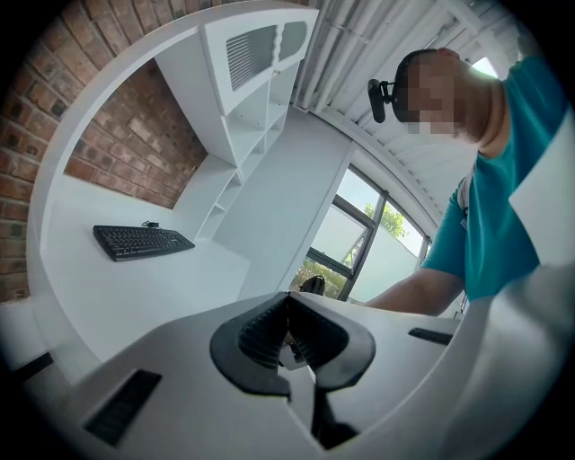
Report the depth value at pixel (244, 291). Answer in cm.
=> 133.2
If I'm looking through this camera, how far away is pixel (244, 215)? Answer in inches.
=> 53.6
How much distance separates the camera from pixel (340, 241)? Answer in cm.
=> 202.5
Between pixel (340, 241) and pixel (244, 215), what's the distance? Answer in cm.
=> 147.0
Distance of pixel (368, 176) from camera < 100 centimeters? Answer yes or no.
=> No
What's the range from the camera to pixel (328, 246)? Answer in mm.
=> 1990
